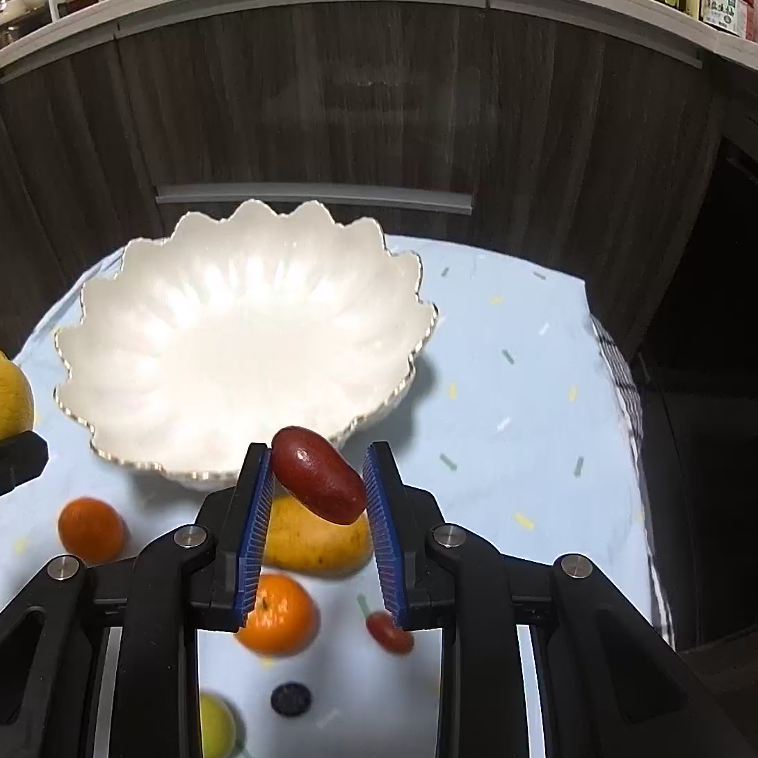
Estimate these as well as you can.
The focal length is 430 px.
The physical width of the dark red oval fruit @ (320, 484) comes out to 17 millimetres.
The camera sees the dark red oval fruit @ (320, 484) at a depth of 111 millimetres.
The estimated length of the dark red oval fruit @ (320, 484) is 33 millimetres.
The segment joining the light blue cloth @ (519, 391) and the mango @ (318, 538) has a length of 191 millimetres.
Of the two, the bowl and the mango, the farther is the bowl.
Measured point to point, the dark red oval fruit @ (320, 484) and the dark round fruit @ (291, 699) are 154 millimetres apart.
